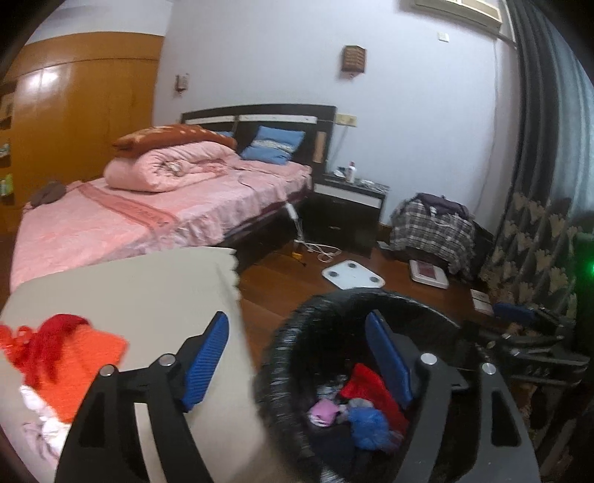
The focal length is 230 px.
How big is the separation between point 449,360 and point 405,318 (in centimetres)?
11.3

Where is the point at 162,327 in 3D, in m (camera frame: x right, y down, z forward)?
(-0.189, 0.105, 0.268)

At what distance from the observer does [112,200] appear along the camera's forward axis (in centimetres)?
86.0

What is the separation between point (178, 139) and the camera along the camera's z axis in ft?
3.184

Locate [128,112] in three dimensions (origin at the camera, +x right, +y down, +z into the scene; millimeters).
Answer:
(-2355, -1972, 2057)

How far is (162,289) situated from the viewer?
1.097 feet

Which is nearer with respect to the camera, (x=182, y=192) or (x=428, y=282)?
(x=182, y=192)

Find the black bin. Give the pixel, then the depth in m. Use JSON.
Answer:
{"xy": [297, 334], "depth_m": 0.257}

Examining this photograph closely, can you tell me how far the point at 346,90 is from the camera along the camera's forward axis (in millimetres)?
1435

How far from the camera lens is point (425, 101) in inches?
47.95

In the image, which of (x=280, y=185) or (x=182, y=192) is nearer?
(x=182, y=192)

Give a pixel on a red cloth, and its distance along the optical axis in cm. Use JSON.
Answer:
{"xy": [371, 389], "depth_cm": 33.9}

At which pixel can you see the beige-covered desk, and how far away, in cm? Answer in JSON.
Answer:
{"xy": [149, 289], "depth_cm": 32.5}

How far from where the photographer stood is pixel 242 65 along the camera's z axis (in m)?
1.665

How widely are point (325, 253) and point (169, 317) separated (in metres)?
1.306

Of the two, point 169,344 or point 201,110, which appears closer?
point 169,344

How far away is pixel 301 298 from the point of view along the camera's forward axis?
112.8 centimetres

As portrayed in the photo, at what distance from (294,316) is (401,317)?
19.7 cm

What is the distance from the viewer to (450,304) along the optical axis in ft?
3.710

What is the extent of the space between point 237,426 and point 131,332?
0.648 feet

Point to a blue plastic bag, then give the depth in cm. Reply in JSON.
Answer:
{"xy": [367, 427], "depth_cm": 25.6}
